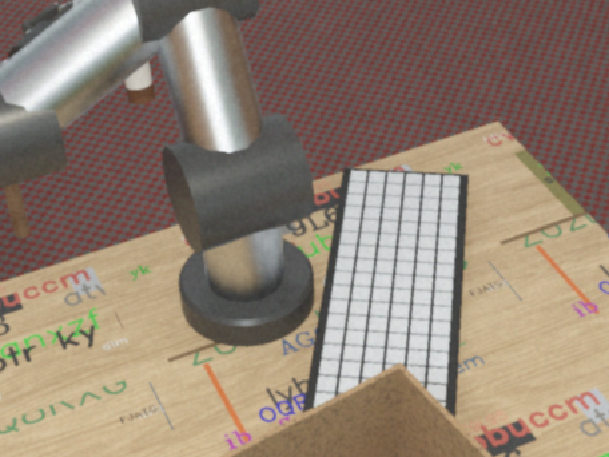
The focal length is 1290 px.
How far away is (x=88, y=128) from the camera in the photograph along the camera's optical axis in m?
2.553

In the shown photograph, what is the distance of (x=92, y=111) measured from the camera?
8.516ft

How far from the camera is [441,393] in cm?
110.4

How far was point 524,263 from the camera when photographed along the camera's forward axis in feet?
4.086

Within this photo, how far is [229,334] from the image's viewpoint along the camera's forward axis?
45.75 inches

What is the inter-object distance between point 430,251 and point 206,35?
1.057ft

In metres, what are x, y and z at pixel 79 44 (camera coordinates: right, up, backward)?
(-0.185, 0.151, -1.059)

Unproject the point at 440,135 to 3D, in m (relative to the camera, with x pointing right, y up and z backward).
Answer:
(0.262, 0.179, -2.497)

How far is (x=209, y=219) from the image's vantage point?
107.3 centimetres

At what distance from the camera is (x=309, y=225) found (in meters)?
1.298

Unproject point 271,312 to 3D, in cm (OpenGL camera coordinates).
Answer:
(-3.0, -7.5, -115.9)

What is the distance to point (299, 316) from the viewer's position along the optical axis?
1.178 metres

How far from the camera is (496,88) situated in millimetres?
2604
